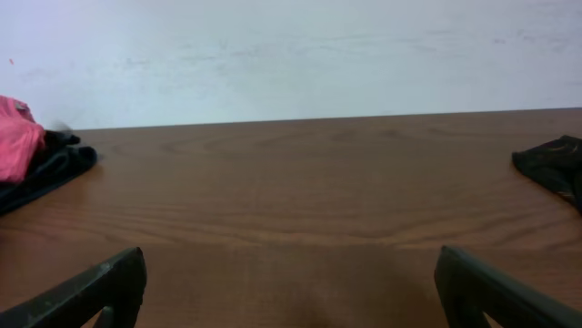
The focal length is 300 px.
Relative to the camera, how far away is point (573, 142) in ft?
1.283

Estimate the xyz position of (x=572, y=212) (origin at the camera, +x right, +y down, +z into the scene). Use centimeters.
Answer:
(31.4, 5.5, 32.4)

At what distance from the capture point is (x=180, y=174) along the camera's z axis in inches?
18.73

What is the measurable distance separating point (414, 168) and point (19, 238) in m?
0.540

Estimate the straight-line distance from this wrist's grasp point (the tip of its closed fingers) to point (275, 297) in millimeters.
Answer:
199

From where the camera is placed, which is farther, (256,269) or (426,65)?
(426,65)

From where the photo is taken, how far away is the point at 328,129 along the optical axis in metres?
0.560

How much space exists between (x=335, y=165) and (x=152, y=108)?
0.435 metres

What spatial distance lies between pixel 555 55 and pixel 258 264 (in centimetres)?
59.0

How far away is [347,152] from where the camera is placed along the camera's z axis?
1.584ft

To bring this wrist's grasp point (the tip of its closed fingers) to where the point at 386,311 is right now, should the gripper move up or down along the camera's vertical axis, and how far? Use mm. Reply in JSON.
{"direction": "down", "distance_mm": 91}

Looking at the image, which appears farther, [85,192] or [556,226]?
[85,192]

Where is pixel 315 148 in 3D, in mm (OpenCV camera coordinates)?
(46, -23, 502)

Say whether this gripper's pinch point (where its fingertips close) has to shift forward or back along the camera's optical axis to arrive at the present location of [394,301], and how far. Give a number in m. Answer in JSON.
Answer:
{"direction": "forward", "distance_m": 0.162}

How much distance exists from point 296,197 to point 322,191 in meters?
0.036

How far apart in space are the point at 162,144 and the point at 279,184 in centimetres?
29.2

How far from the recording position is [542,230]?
30.5cm

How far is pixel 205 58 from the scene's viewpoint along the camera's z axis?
57.4 cm

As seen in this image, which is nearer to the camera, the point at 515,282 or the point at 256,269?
the point at 515,282

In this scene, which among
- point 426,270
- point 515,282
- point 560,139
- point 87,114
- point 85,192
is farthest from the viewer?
point 87,114

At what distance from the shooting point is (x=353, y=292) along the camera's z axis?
0.268m

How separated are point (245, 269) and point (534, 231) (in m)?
0.304

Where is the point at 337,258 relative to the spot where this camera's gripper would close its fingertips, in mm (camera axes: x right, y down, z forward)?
(51, 63, 208)

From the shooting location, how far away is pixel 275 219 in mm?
363

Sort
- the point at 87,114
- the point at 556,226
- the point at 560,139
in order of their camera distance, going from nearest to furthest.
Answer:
the point at 556,226 → the point at 560,139 → the point at 87,114

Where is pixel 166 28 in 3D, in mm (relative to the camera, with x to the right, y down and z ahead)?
(-230, -253, 555)

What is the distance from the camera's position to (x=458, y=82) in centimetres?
53.4
